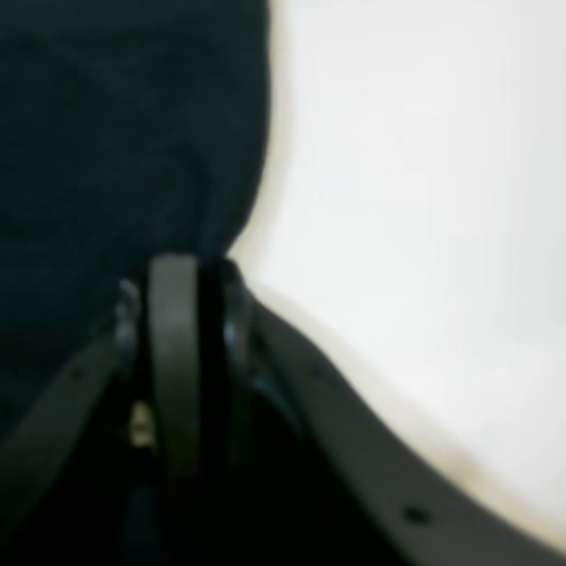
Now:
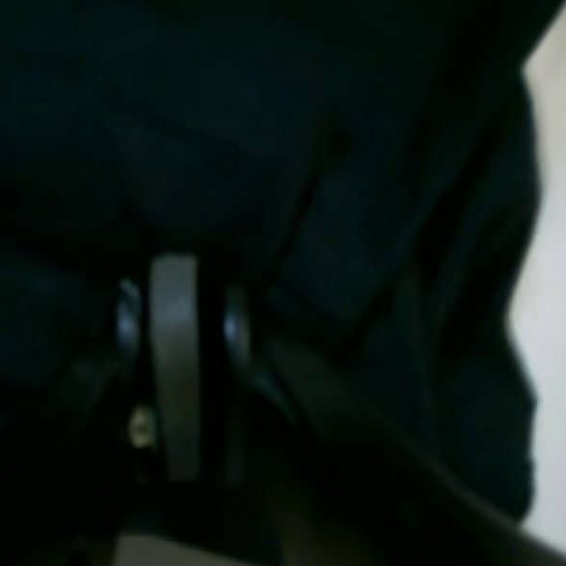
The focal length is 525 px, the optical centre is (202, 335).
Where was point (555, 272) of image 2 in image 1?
out of view
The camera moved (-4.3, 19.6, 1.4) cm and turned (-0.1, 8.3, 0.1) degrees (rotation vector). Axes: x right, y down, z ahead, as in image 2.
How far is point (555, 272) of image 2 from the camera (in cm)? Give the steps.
In image 1: out of view, so can't triangulate
Estimated depth ≈ 14.1 cm
